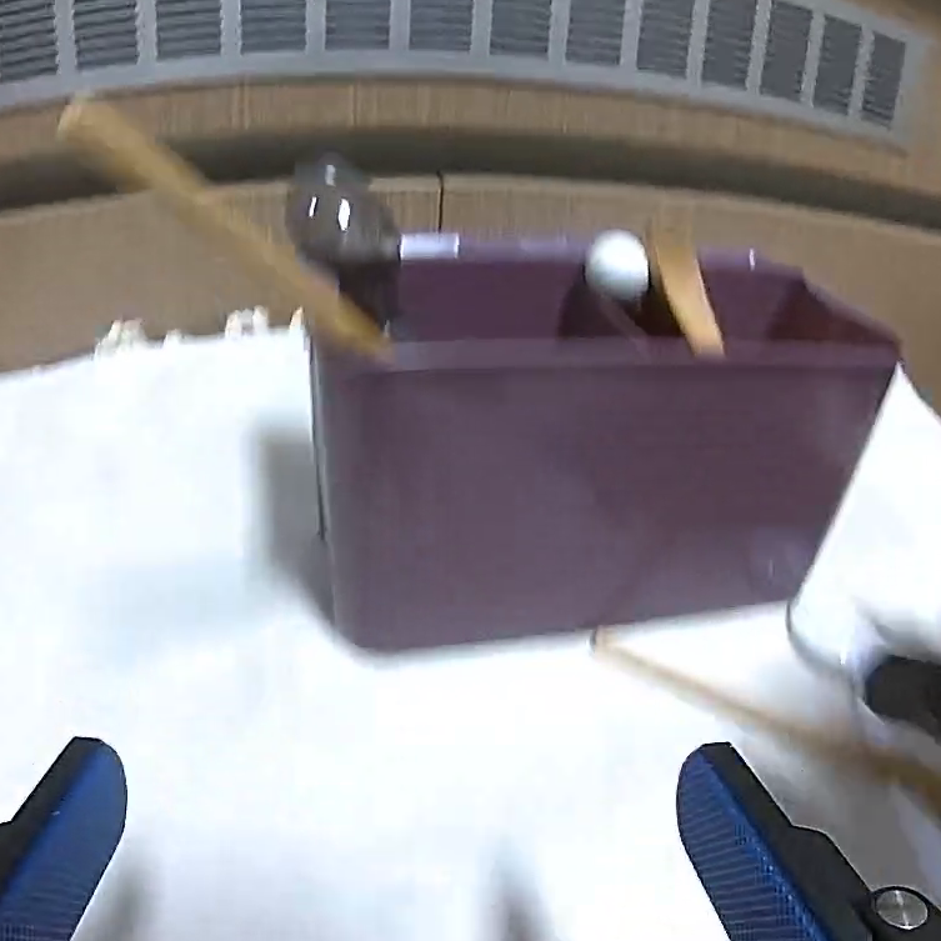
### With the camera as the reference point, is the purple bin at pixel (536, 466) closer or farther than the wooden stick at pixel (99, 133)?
farther

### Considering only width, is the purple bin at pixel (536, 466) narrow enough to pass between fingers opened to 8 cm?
no

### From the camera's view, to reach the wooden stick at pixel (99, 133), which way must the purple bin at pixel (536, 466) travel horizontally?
left

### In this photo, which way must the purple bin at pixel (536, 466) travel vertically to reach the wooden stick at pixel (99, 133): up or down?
up

